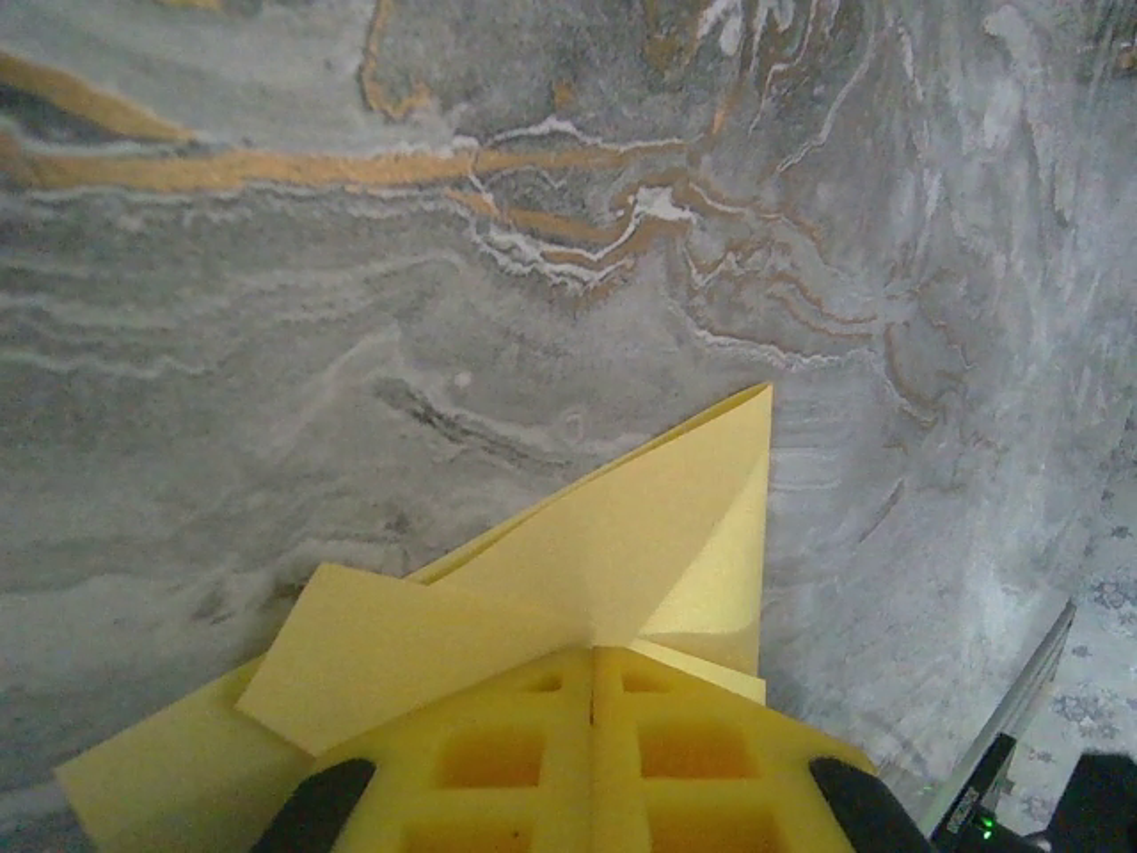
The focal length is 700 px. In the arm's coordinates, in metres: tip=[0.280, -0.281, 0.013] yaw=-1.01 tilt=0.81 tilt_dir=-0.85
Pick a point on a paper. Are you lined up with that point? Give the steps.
Paper: at (649, 542)
Where the gripper would land if lowered straight down: (579, 684)
Error right in the picture ≈ 0.012 m
Error up in the picture ≈ 0.017 m
Picture right, in the arm's axes = (cos(yaw), sin(yaw)) = (cos(-1.01), sin(-1.01)) = (0.532, -0.847)
Picture up, in the arm's axes = (-sin(yaw), cos(yaw)) = (0.847, 0.532)
Move = error right × picture right + error up × picture up = 0.012 × (0.532, -0.847) + 0.017 × (0.847, 0.532) = (0.021, -0.001) m
New position = tip + move = (0.280, -0.281) + (0.021, -0.001) = (0.301, -0.282) m
Distance to move = √(0.021² + (-0.001)²) = 0.021 m
Lined up (within 0.02 m)? 0.021 ≥ 0.02, so no
